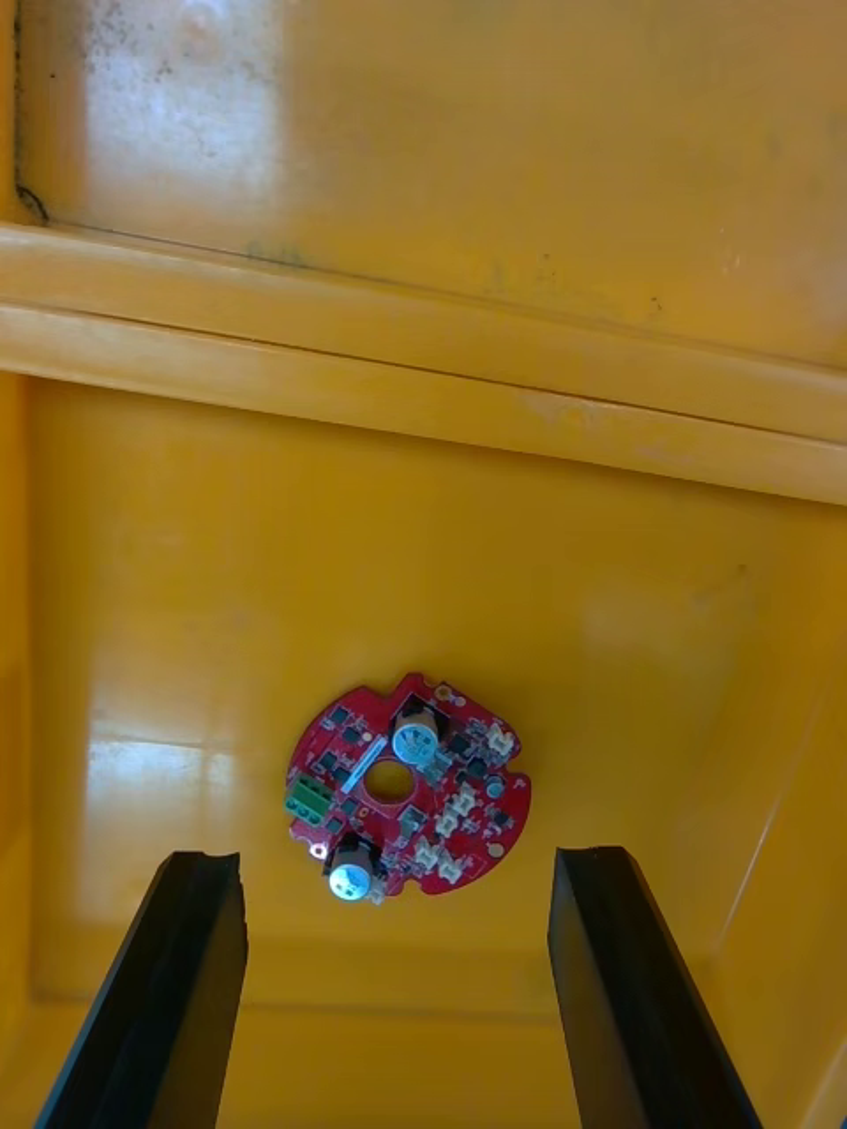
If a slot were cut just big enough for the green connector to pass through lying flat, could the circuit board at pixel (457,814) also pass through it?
No
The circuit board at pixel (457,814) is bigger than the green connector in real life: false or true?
True
